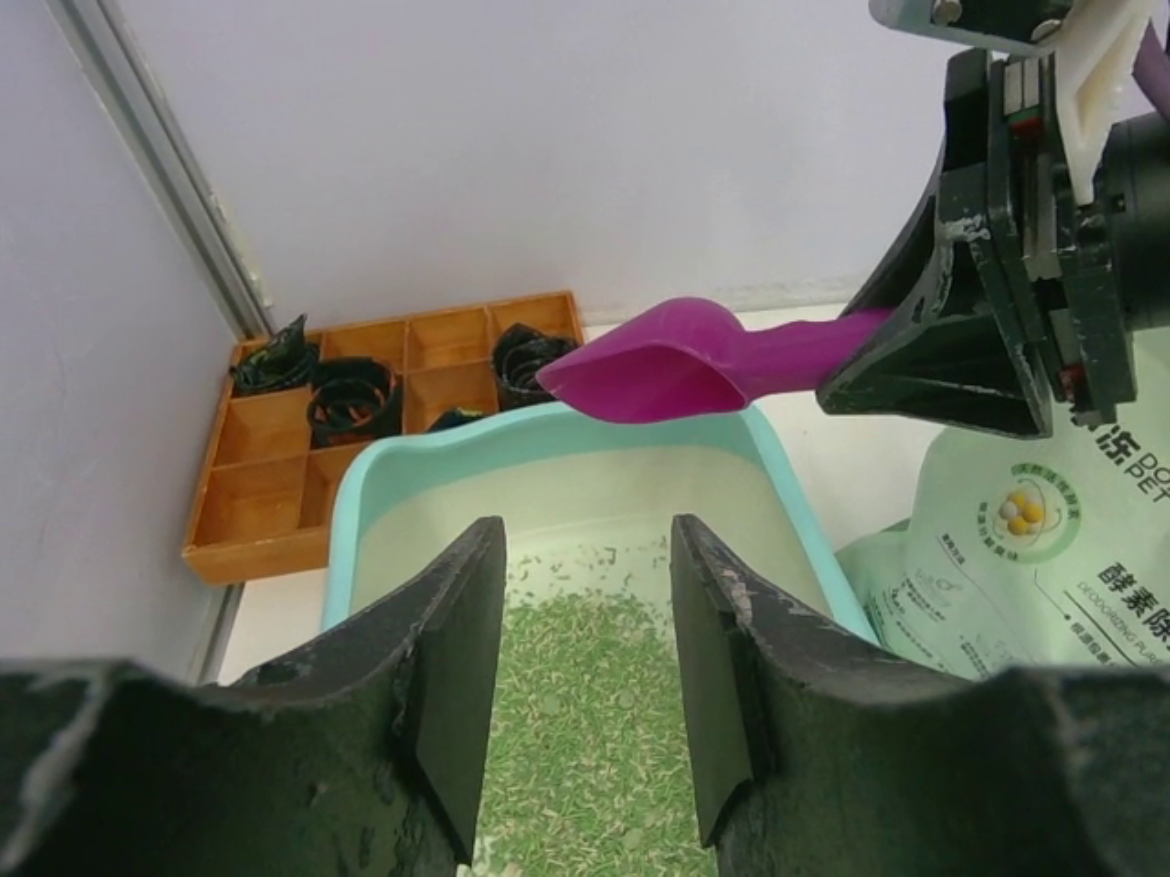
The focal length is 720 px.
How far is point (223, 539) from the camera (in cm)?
59.5
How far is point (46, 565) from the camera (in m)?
0.447
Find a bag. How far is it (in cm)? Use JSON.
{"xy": [1030, 558], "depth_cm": 33.9}
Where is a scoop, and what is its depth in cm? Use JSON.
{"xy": [684, 360], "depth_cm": 31.5}
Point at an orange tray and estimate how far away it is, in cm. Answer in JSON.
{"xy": [265, 494], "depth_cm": 62.1}
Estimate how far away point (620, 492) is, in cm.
56.7
